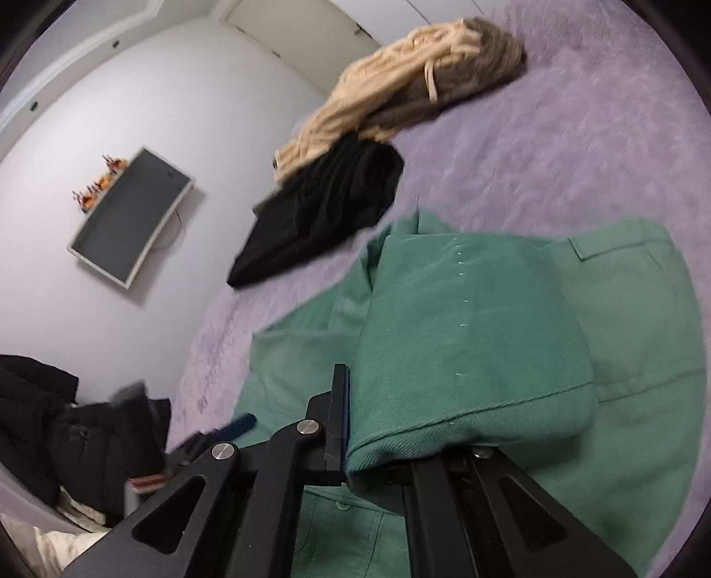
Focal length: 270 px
<question>How much distance separates the camera from the wall screen near <128, 218>? Round it. Tell me briefly.</question>
<answer>Depth: 38 inches.</answer>
<question>So how far away from us is the surface at <121, 365> in this picture? Round it. Tell me briefly.</question>
<answer>Roughly 38 inches.</answer>
<question>Farther one, the surface at <171, 275> or the surface at <190, 375>? Tell me briefly.</question>
<answer>The surface at <171, 275> sits farther back.</answer>
<question>I wonder if the surface at <297, 184> is further away from the camera than the surface at <501, 409>. (yes/no)</question>
<answer>yes</answer>
<question>the surface at <512, 425> further than 1 inch from cam
(yes/no)</question>
<answer>yes</answer>
